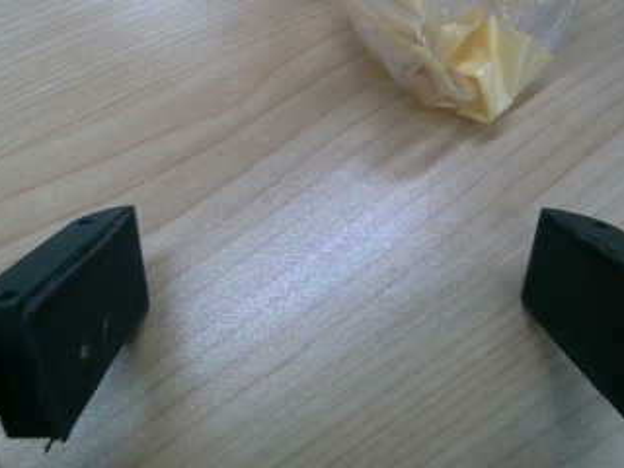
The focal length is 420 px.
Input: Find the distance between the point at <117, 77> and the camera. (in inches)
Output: ~4.9 inches
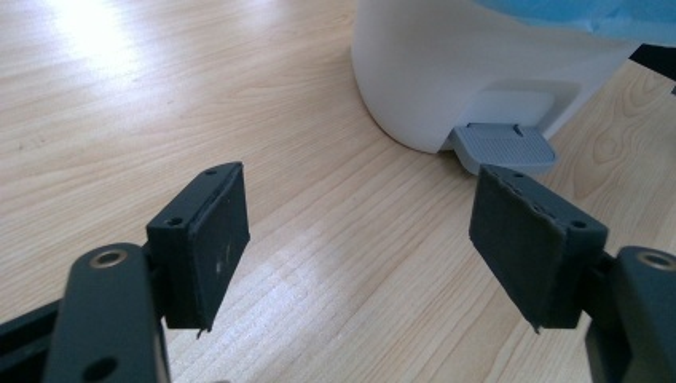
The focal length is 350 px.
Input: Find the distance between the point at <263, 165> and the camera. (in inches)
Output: ~9.0 inches
